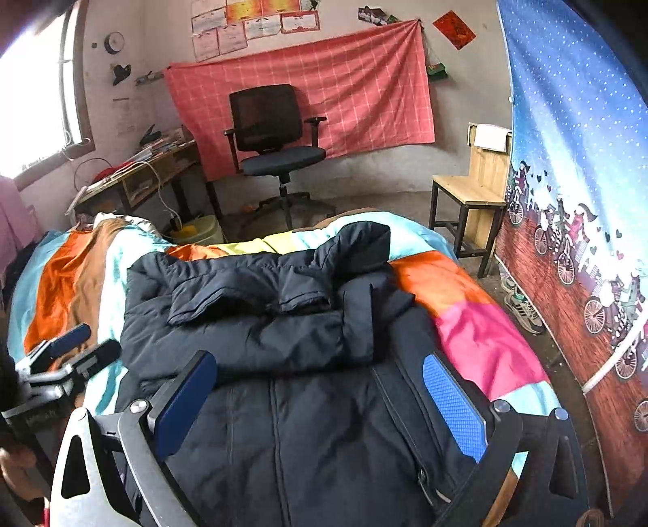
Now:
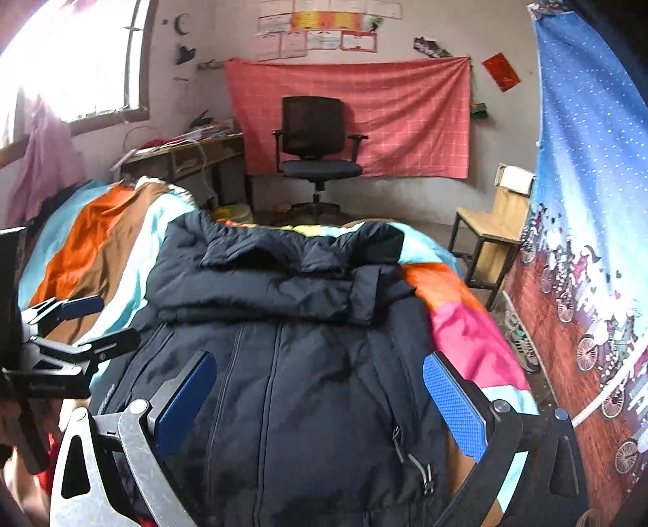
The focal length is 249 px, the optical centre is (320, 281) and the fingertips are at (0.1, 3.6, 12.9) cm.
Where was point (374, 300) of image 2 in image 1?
[372, 327]
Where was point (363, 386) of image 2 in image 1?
[378, 436]
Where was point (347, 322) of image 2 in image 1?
[346, 365]
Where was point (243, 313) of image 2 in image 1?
[227, 375]
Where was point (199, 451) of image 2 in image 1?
out of view
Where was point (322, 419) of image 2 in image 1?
[341, 487]
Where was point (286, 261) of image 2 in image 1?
[261, 303]
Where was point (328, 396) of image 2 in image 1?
[343, 461]
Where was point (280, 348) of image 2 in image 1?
[278, 411]
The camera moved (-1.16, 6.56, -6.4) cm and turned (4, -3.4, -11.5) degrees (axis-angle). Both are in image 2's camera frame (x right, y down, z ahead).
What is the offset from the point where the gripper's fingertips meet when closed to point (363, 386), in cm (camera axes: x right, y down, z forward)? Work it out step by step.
In image 1: (378, 436)
Lens distortion: too large to triangulate
Depth by eye ≈ 26.0 cm
Right of the camera ≈ 4.8 cm
Down from the camera ≈ 11.9 cm
Offset = (right, down, depth) - fingertips = (4.8, 11.9, 26.0) - (0.1, 3.6, 12.9) = (4.7, 8.3, 13.1) cm
Between the fingers? no
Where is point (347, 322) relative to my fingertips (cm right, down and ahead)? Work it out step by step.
In image 1: (346, 365)
Lens distortion: small
Without the rotation = (346, 365) rotated by (-4, 3.4, 11.5) degrees = (342, 391)
Disparity in y = 391 - 322 = 69 px
Pixels from centre = 391 - 281 = 110 px
Depth = (focal length * move down - pixels from centre * move ahead) / disparity = (249 * 6.56 - 110 * (-6.4)) / 69 = (1633.44 - (-704)) / 69 = 2337.44 / 69 = 33.9 cm
Right of the camera ≈ 3.7 cm
Down from the camera ≈ 5.8 cm
Offset = (right, down, depth) - fingertips = (3.7, 5.8, 33.9) - (0.1, 3.6, 12.9) = (3.6, 2.2, 21.0) cm
Between the fingers? no
